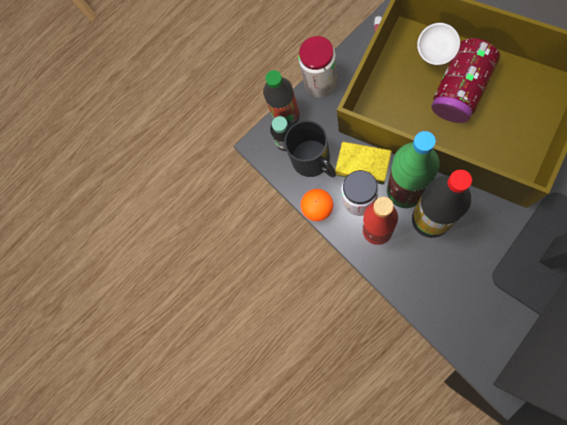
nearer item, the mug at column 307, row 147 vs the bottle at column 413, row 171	The bottle.
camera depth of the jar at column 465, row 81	998 mm.
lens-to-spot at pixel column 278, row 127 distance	1016 mm.
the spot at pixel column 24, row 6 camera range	2101 mm.
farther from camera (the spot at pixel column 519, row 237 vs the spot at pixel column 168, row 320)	The spot at pixel column 168, row 320.
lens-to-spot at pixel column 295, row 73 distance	1871 mm.
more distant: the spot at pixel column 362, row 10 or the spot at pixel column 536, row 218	The spot at pixel column 362, row 10.
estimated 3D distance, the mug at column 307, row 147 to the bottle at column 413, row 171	311 mm.
